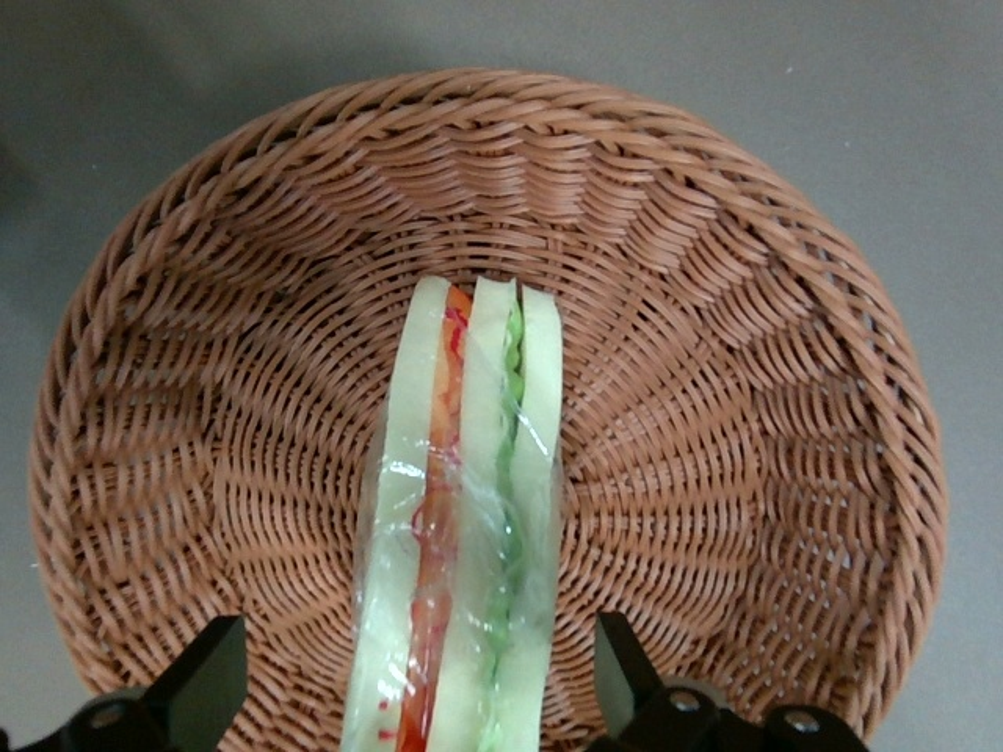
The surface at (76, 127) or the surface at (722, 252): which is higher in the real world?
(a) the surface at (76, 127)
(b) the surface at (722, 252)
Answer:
b
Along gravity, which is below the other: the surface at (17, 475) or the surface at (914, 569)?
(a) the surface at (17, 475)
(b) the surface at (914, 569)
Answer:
a
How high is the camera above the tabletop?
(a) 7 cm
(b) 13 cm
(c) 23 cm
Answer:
c
